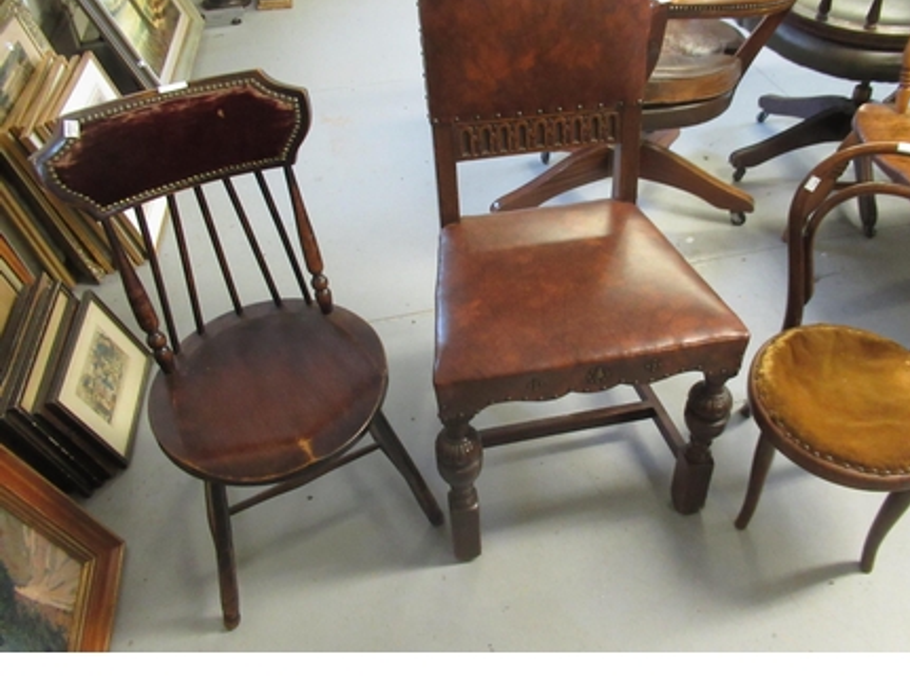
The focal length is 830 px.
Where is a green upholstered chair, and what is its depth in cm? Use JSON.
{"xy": [860, 368], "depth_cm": 124.6}
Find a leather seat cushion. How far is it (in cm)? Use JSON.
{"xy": [571, 307], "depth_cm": 119.5}
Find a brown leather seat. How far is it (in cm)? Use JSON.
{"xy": [571, 258], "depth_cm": 127.7}
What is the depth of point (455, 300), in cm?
121.6
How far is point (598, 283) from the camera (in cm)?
123.0
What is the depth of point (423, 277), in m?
1.866
